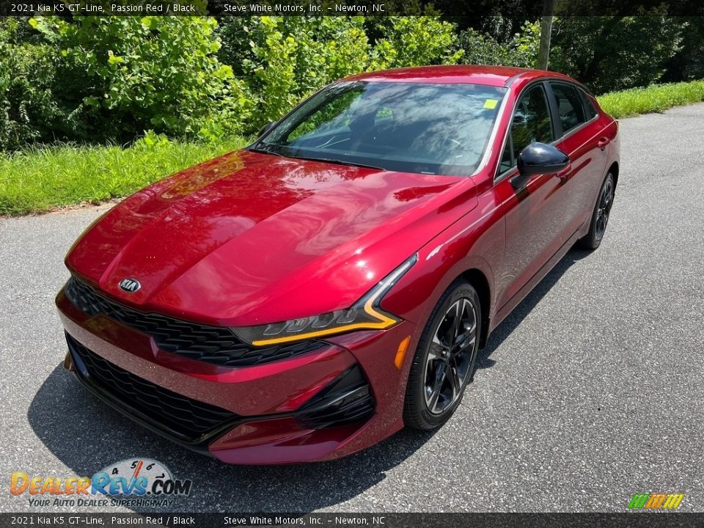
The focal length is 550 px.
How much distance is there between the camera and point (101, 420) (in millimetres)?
2625

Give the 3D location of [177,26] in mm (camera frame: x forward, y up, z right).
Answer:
(7371, 3164, -2333)

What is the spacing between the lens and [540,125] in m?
3.63

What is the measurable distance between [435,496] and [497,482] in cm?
29

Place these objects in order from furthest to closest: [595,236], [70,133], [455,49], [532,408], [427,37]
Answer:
[455,49] → [427,37] → [70,133] → [595,236] → [532,408]

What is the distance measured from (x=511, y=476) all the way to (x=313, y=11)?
351 inches

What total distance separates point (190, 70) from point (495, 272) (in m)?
6.28

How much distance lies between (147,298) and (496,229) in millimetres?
1708

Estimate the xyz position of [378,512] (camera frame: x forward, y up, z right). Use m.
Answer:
(2.21, -1.00, 0.10)

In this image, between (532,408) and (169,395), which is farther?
(532,408)

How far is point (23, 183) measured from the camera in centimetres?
562

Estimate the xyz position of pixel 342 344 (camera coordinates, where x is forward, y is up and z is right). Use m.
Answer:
(2.03, -0.30, -0.04)

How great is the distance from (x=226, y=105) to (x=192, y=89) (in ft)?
2.71

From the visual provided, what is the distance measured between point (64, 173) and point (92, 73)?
229 cm

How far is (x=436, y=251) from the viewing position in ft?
7.84

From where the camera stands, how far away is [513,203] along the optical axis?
3.01 meters

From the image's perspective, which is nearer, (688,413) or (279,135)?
(688,413)

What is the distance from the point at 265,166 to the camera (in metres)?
3.22

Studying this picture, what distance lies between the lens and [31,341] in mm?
3291

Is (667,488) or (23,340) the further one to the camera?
(23,340)

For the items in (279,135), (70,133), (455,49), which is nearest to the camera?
(279,135)

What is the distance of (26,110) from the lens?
27.6ft

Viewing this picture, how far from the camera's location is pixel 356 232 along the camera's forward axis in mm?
2371
